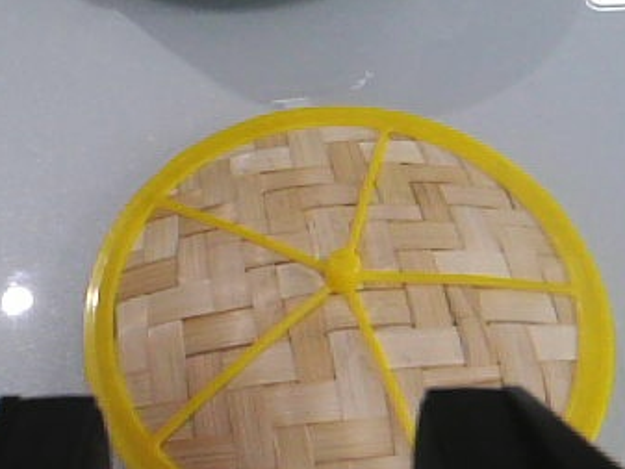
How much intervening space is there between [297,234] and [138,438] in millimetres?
107

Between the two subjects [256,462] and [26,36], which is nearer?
[256,462]

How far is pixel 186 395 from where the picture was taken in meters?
0.362

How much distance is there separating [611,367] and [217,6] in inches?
11.32

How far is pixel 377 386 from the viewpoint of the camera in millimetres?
357

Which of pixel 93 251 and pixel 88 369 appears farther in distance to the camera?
pixel 93 251

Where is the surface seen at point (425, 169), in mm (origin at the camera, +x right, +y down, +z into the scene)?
(52, -30, 426)

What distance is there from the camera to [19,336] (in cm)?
40.4

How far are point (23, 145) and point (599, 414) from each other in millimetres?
299

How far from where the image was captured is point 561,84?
49.2cm

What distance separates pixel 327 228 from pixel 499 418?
290 mm

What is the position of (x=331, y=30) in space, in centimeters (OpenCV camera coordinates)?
(1.0, -11.4, 50.9)

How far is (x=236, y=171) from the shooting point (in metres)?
0.424

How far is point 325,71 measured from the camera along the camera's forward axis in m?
0.493

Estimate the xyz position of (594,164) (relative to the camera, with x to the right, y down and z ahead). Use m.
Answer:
(0.138, -0.035, 0.464)

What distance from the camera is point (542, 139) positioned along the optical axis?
18.59 inches

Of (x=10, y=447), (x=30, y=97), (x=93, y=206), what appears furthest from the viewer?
(x=30, y=97)

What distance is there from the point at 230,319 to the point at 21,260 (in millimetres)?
118

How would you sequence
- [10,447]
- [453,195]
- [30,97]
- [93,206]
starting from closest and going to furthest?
[10,447]
[453,195]
[93,206]
[30,97]

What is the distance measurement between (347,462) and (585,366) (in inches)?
4.18

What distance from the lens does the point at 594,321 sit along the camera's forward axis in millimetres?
391

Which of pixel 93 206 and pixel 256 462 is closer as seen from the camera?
pixel 256 462

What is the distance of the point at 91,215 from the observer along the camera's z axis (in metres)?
0.439
